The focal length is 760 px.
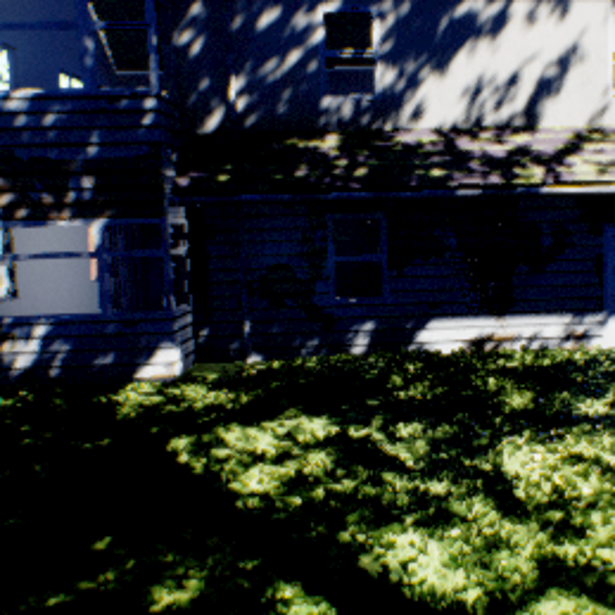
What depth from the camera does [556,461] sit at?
8096 millimetres

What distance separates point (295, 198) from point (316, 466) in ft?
16.1

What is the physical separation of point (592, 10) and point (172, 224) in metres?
8.18

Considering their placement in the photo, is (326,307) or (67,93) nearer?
(67,93)

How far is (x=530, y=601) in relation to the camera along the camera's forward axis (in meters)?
5.69

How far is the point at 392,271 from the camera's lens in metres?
13.4

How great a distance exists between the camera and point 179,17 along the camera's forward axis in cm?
1340

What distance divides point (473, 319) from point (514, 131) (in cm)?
337

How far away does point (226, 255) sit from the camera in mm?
13760

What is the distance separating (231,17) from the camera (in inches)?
520

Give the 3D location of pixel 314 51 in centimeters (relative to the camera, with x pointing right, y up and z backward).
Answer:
(19, 438, -1317)

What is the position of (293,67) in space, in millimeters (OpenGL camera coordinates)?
(-166, 4104, -13250)

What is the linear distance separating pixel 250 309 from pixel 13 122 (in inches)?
184

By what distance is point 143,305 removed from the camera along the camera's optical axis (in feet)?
43.6

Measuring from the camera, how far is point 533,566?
6.20 metres

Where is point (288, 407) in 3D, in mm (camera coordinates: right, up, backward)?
(-200, -1379, -10738)

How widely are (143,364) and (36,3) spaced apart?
34.4 ft

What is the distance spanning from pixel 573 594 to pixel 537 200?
8.55 meters

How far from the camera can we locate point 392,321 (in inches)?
532
